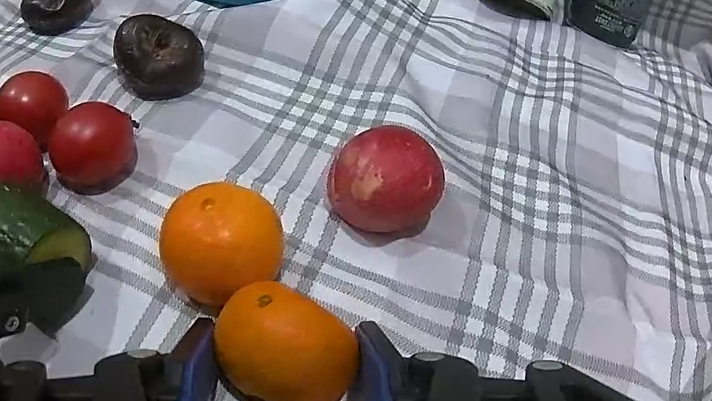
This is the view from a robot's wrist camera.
[request] gripper aperture needed for the mandarin?
(a) 18 mm
(b) 9 mm
(c) 4 mm
(d) 37 mm
[reply] d
